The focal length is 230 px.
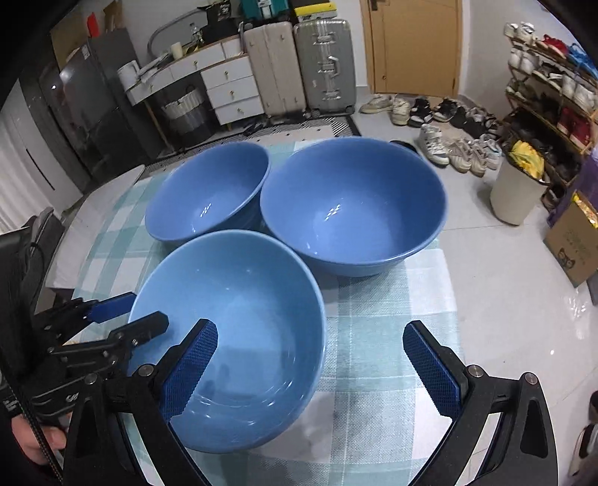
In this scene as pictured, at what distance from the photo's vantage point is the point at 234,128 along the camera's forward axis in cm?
146.2

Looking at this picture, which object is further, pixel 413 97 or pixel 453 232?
pixel 413 97

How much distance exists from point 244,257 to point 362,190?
0.156 m

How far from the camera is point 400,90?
153.2cm

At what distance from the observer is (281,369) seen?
0.182 metres

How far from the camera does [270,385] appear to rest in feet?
0.575

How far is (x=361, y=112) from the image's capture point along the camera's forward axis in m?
1.355

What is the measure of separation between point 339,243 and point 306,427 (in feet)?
0.616

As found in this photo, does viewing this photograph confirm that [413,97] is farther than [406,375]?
Yes

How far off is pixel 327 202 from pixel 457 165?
40.71 inches

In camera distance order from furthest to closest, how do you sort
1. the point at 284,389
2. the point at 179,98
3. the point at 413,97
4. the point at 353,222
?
the point at 413,97
the point at 179,98
the point at 353,222
the point at 284,389

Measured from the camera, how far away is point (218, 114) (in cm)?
131.6

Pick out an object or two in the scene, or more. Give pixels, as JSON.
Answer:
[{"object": "cardboard box", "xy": [578, 245]}]

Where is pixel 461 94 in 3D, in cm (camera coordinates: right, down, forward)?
(147.2, -159.0, 141.7)

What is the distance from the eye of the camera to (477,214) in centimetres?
77.8

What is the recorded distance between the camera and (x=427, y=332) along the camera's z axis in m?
0.092

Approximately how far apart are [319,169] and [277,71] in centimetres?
138.2

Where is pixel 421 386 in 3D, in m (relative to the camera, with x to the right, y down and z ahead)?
(0.101, 0.115, 0.166)
